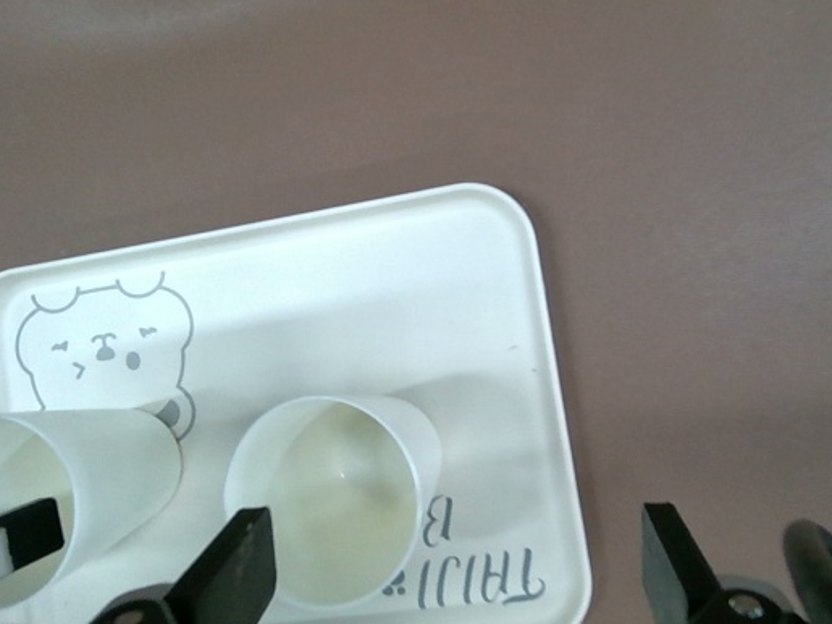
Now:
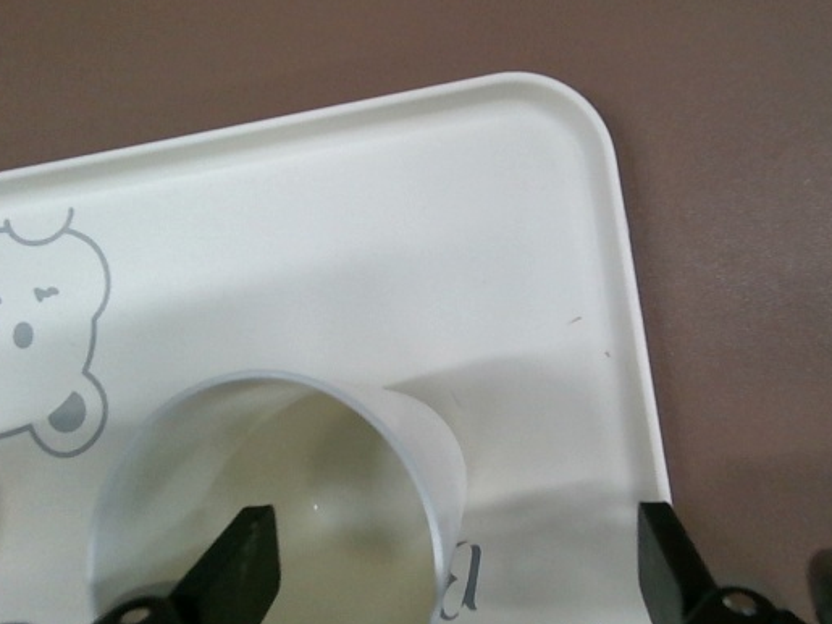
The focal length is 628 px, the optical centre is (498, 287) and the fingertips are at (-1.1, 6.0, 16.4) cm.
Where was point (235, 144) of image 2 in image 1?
[276, 230]
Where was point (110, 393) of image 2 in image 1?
[196, 400]
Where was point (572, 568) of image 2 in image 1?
[512, 509]
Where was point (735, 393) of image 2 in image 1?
[618, 394]
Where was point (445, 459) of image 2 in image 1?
[426, 443]
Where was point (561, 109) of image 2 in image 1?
[501, 207]
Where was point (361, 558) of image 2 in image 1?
[373, 507]
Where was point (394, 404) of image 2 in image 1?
[392, 407]
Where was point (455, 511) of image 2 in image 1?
[433, 477]
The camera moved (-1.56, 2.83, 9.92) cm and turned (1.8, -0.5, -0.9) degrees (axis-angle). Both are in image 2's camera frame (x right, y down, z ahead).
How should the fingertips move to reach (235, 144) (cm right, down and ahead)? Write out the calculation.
Match in image 1: (276, 230)
Lens distortion: small
With the camera's turn undone = (276, 230) rotated by (-1.8, 0.5, 0.9) degrees = (283, 247)
Disparity in y = 247 − 144 = 103 px
Pixels from centre = 247 − 287 = -40 px
Depth = (focal length × move down − pixels from centre × move ahead) / disparity = (628 × 2.83 − (-40) × 9.92) / 103 = (1777.24 − (-396.8)) / 103 = 2174.04 / 103 = 21.1 cm
Right of the camera = (x − centre x) × depth / focal length = (235 − 498) × 21.1 / 628 = -8.8 cm
Down from the camera = (y − centre y) × depth / focal length = (144 − 287) × 21.1 / 628 = -4.8 cm
Offset = (right, down, depth) − fingertips = (-8.8, -4.8, 21.1) − (-1.1, 6.0, 16.4) = (-7.7, -10.8, 4.7) cm
Between the fingers? no
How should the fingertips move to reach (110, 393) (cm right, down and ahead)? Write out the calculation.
Match in image 1: (196, 400)
Lens distortion: small
With the camera's turn undone = (196, 400) rotated by (-1.8, 0.5, 0.9) degrees = (199, 415)
Disparity in x = 199 − 110 = 89 px
Pixels from centre = 199 − 498 = -299 px
Depth = (focal length × move right − pixels from centre × move ahead) / disparity = (628 × (-1.56) − (-299) × 9.92) / 89 = (-979.68 − (-2966.08)) / 89 = 1986.4 / 89 = 22.3 cm
Right of the camera ≈ -13.9 cm
Down from the camera ≈ 3.8 cm
Offset = (right, down, depth) − fingertips = (-13.9, 3.8, 22.3) − (-1.1, 6.0, 16.4) = (-12.8, -2.2, 5.9) cm
Between the fingers? no
